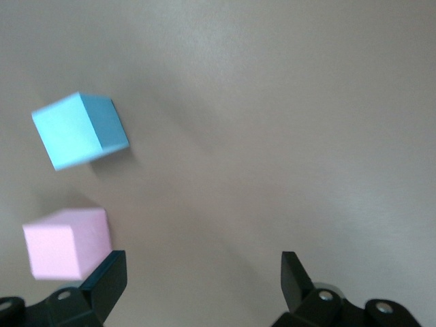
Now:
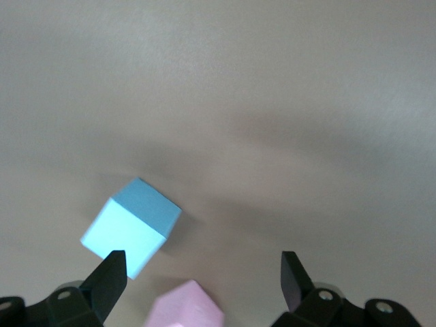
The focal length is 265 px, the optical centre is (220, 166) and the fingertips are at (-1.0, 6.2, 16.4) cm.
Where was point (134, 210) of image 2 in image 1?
[91, 113]
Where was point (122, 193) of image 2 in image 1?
[90, 97]
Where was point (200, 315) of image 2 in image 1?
[92, 238]
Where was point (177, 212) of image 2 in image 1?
[124, 143]
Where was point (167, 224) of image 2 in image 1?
[110, 144]
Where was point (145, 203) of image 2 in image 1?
[103, 117]
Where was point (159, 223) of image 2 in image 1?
[104, 137]
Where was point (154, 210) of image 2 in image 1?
[107, 127]
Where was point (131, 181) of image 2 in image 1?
[102, 96]
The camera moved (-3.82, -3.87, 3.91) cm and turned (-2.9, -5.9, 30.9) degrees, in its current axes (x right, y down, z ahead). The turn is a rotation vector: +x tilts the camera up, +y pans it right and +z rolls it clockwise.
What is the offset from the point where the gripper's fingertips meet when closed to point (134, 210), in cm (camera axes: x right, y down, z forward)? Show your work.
Same point in image 1: (91, 113)
Lens distortion: small
Corrected for the turn = (91, 113) rotated by (2.9, 5.9, -30.9) degrees = (110, 166)
Parallax in y = 166 − 210 = -44 px
Pixels from centre = 166 − 166 = 0 px
Depth = (focal length × move down − pixels from centre × move ahead) ÷ parallax = (265 × (-3.87) − 0 × 3.91) ÷ (-44) = (-1025.55 − 0) ÷ (-44) = -1025.55 ÷ (-44) = 23.3 cm
Right of the camera = (x − centre x) × depth ÷ focal length = (134 − 220) × 23.3 ÷ 265 = -7.6 cm
Down from the camera = (y − centre y) × depth ÷ focal length = (210 − 166) × 23.3 ÷ 265 = 3.9 cm
From the fingertips = (right, down, depth) − fingertips = (-7.6, 3.9, 23.3) − (-1.0, 6.2, 16.4) = (-6.6, -2.3, 6.9) cm
Is that point where the fingertips would close? no
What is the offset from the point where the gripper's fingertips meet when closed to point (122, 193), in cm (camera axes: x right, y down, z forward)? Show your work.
Same point in image 1: (90, 97)
Lens distortion: small
Corrected for the turn = (90, 97) rotated by (2.9, 5.9, -30.9) degrees = (101, 154)
Parallax in y = 154 − 193 = -39 px
Pixels from centre = 154 − 166 = -12 px
Depth = (focal length × move down − pixels from centre × move ahead) ÷ parallax = (265 × (-3.87) − (-12) × 3.91) ÷ (-39) = (-1025.55 − (-46.92)) ÷ (-39) = -978.63 ÷ (-39) = 25.1 cm
Right of the camera = (x − centre x) × depth ÷ focal length = (122 − 220) × 25.1 ÷ 265 = -9.3 cm
Down from the camera = (y − centre y) × depth ÷ focal length = (193 − 166) × 25.1 ÷ 265 = 2.6 cm
From the fingertips = (right, down, depth) − fingertips = (-9.3, 2.6, 25.1) − (-1.0, 6.2, 16.4) = (-8.3, -3.6, 8.7) cm
Is that point where the fingertips would close? no
